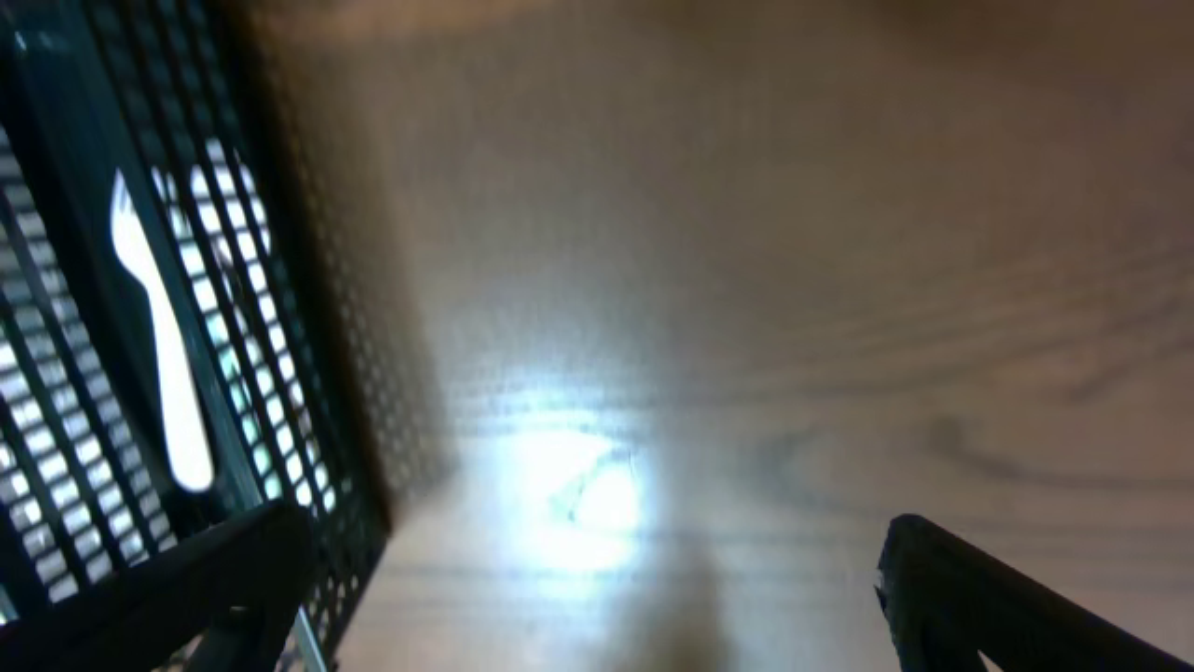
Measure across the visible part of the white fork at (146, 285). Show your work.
True size ≈ 15.5 cm
Edge pixels: (117, 172), (199, 492)
Size in the image = √((199 - 117)² + (492 - 172)²) = 330 px
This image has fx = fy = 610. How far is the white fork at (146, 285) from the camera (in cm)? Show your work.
Depth = focal length · true size / size in the image = 610 · 15.5 / 330 = 28.7 cm
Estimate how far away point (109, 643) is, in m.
0.060
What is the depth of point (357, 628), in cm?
32.7
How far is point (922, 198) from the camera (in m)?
0.228
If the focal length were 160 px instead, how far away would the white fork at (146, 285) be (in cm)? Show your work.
Depth = focal length · true size / size in the image = 160 · 15.5 / 330 = 7.5 cm
